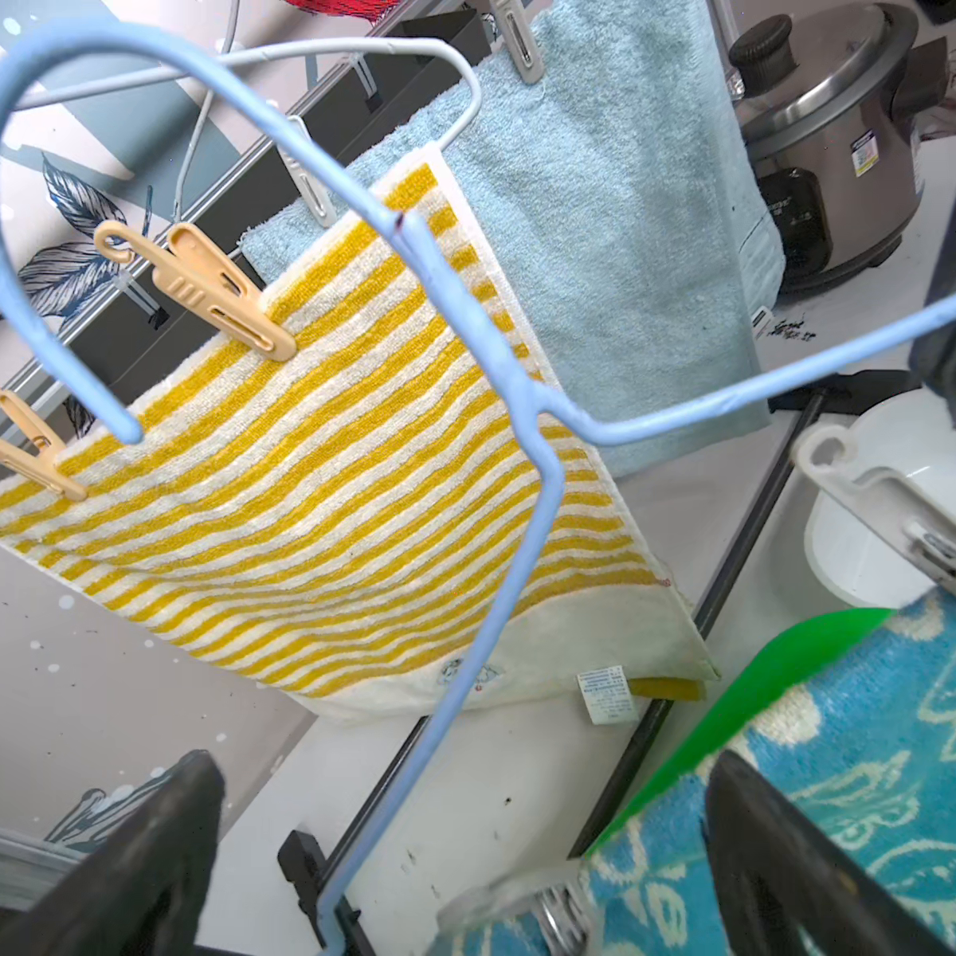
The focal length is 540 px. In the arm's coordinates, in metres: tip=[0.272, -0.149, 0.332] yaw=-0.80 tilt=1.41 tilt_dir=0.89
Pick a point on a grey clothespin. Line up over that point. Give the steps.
Grey clothespin: pixel (914, 530)
Spot straight below the gripper: (669, 913)
Offset right in the picture ~ 0.093 m
Offset up in the picture ~ 0.049 m
Picture right, in the arm's axes = (cos(yaw), sin(yaw)) = (cos(-0.80), sin(-0.80)) = (0.697, -0.717)
Picture up, in the arm's axes = (-sin(yaw), cos(yaw)) = (0.717, 0.697)
Move = offset right * picture right + offset up * picture up = 0.093 * (0.697, -0.717) + 0.049 * (0.717, 0.697) = (0.100, -0.033) m
Goal = tip + move = (0.272, -0.149) + (0.100, -0.033) = (0.372, -0.182) m
Length of the move = sqrt(0.100**2 + (-0.033)**2) = 0.105 m
Already lined up (within 0.02 m)? 0.105 >= 0.02, so no
